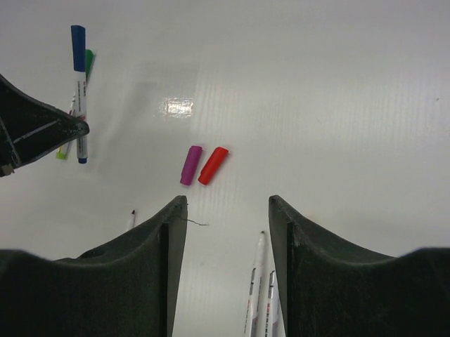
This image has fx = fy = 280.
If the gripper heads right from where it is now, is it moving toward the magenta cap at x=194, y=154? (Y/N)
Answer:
N
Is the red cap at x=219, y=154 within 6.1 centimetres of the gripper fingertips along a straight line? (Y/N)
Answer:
N
